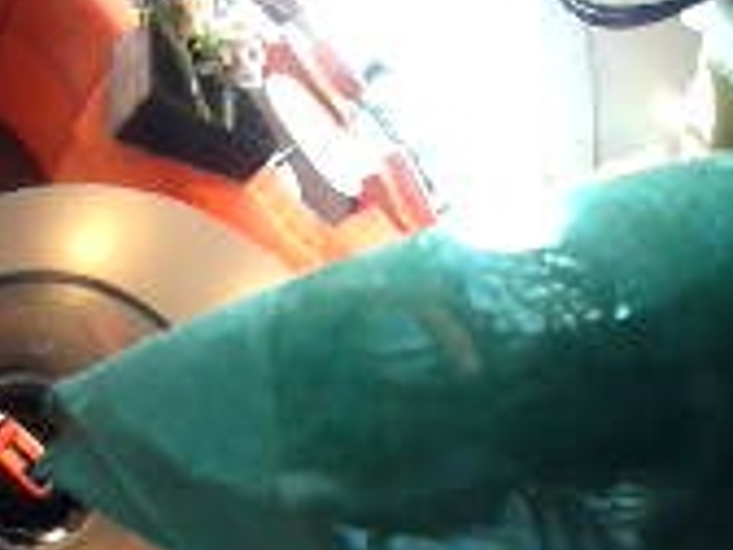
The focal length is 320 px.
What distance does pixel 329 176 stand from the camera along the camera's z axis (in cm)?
196.9

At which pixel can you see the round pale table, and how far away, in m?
(89, 242), 0.301 m

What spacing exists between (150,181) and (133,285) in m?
0.354

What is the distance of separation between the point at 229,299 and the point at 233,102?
70.0 centimetres

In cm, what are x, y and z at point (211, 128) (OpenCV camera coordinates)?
(-30.9, -31.3, 61.5)

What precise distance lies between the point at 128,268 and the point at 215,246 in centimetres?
15.9

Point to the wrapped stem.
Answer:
(560, 390)

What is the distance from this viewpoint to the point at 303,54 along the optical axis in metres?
3.025

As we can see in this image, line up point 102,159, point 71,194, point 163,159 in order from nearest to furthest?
point 71,194 < point 102,159 < point 163,159

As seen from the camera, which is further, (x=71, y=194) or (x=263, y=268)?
(x=263, y=268)

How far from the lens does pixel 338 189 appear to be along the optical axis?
2035mm

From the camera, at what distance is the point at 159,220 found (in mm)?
406

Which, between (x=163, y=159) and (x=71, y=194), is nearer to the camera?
(x=71, y=194)

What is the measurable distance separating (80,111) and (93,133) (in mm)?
125

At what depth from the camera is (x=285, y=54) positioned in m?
2.797

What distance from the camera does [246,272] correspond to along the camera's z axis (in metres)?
0.522

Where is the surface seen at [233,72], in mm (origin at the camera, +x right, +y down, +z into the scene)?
(-344, -568, 790)

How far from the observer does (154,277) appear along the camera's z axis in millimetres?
366

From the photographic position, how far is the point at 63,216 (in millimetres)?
281

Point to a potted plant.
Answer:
[202,28]
